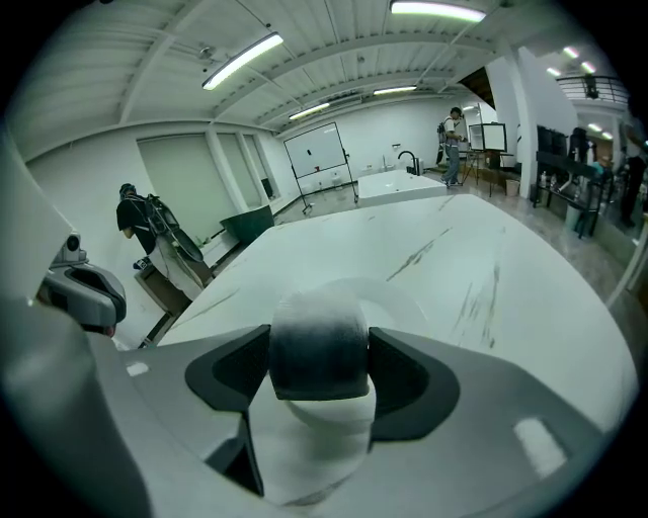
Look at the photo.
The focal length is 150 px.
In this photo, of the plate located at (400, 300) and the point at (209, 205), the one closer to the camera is the plate located at (400, 300).
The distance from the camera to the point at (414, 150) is 4.18 m.
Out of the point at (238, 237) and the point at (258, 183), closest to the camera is the point at (238, 237).
